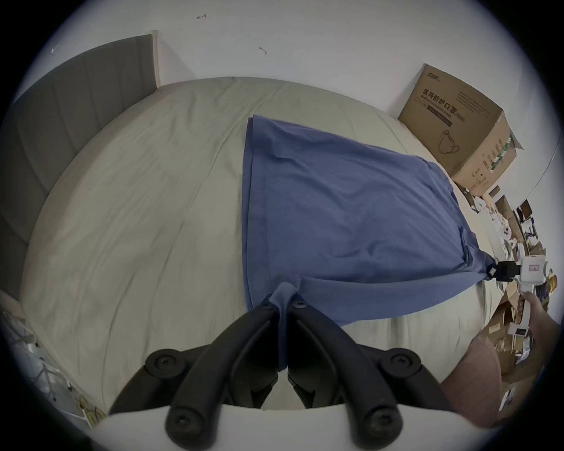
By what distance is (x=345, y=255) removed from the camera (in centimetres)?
18.0

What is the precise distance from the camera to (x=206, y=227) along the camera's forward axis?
0.17m

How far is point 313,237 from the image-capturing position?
186 mm

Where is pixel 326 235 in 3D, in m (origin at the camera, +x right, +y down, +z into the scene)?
(0.051, 0.011, 0.189)

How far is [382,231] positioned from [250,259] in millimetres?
179

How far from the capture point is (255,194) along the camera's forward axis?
20.4 centimetres

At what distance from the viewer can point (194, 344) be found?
0.11 meters

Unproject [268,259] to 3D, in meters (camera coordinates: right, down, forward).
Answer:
(-0.014, 0.033, 0.164)

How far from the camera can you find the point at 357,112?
536mm

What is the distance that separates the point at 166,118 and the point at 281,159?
1.122ft

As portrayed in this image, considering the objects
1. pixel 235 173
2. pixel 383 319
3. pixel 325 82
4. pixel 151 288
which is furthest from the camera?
pixel 325 82

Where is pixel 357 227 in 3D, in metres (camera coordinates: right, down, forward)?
(0.098, 0.002, 0.203)

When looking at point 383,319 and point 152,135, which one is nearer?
point 383,319

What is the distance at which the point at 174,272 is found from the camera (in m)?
0.14

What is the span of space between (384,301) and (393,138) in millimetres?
589

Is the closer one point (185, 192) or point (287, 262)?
point (287, 262)

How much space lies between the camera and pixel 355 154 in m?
0.28

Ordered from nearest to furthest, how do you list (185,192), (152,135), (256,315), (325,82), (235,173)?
(256,315) → (185,192) → (235,173) → (152,135) → (325,82)

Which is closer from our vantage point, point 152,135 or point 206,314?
point 206,314

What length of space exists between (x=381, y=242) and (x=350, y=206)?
2.60 inches

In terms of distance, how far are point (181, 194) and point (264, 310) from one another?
0.18m

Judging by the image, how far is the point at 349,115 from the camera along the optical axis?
475 millimetres

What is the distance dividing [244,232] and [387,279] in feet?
0.59
